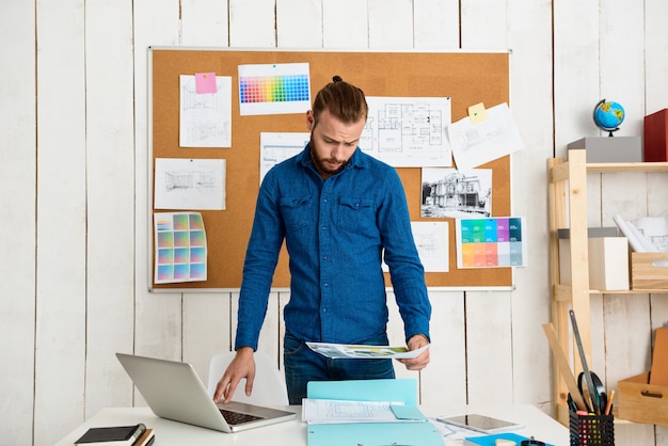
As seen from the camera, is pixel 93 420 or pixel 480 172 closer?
pixel 93 420

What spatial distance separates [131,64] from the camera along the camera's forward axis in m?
2.80

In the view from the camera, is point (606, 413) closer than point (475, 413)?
Yes

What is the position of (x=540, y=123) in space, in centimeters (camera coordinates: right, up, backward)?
(87, 42, -287)

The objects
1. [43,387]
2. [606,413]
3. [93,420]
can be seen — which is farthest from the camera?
[43,387]

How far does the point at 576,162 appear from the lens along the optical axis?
8.57 feet

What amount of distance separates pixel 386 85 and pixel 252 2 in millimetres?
652

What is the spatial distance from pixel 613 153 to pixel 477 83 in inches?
23.9

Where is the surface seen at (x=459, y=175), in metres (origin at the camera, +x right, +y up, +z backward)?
(0.52, 0.20, -2.83)

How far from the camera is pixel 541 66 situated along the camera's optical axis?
2.88m

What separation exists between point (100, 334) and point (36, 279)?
0.34 m

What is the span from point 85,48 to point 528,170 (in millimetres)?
1898

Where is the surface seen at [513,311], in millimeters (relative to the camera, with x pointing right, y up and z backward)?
(745, -365, -2832)

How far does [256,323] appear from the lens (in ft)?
6.28

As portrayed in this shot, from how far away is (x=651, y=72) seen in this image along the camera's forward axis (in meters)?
2.89

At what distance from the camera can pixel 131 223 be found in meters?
2.78

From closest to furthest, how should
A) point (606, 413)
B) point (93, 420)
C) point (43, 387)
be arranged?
point (606, 413) → point (93, 420) → point (43, 387)

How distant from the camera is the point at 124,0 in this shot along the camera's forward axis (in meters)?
2.81

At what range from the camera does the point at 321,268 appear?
6.30 feet

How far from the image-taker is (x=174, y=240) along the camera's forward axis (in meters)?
2.76

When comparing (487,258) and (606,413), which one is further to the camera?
(487,258)

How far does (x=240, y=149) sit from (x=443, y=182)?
85 centimetres

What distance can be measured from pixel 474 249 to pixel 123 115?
1540 millimetres
